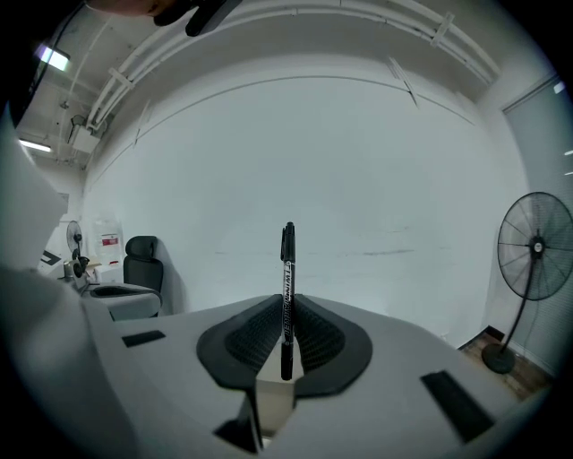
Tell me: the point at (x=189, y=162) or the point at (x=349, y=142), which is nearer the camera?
The point at (x=349, y=142)
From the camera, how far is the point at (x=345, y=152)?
Around 600 mm
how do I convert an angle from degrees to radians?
Multiply the degrees by pi and divide by 180.
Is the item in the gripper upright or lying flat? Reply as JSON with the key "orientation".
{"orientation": "upright"}
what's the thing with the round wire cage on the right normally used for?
Blowing air to cool people
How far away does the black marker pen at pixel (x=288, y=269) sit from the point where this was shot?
Around 119 mm
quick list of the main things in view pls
marker pen, gripper, white table, office chair, standing fans, ceiling lights
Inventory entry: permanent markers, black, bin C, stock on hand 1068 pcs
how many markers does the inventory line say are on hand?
1068 pcs
